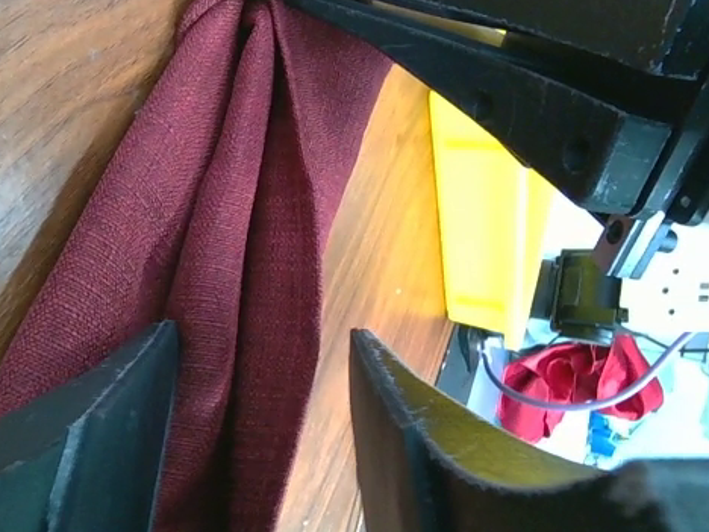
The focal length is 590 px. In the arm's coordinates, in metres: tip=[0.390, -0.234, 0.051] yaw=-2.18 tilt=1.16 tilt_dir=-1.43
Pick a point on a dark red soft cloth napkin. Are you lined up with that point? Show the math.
Dark red soft cloth napkin: at (203, 226)
Spot straight below the gripper: (207, 326)
Offset right in the picture ~ 0.007 m
Offset up in the picture ~ 0.025 m
Picture right, in the arm's axes = (cos(yaw), sin(yaw)) = (cos(-2.18), sin(-2.18)) = (-0.572, -0.820)
Picture up, in the arm's axes = (-sin(yaw), cos(yaw)) = (0.820, -0.572)
Move = offset right * picture right + offset up * picture up = 0.007 * (-0.572, -0.820) + 0.025 * (0.820, -0.572) = (0.016, -0.020) m
New position = tip + move = (0.390, -0.234) + (0.016, -0.020) = (0.406, -0.254) m
Distance to move = sqrt(0.016**2 + (-0.020)**2) = 0.026 m
Lined up (within 0.02 m)? 0.026 >= 0.02, so no
